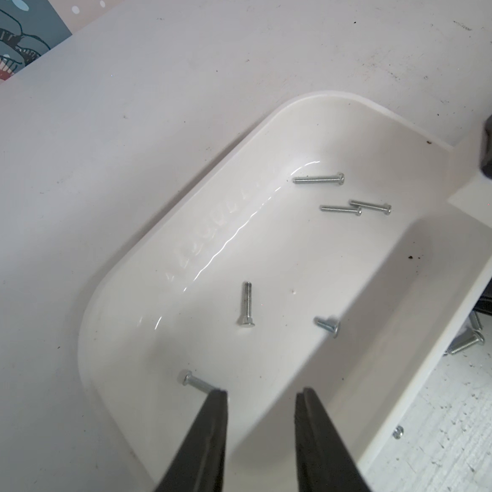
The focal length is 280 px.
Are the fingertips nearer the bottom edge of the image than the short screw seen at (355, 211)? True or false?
True.
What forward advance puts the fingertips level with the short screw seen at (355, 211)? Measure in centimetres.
16 cm.
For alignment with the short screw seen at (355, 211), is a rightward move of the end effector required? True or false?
True.
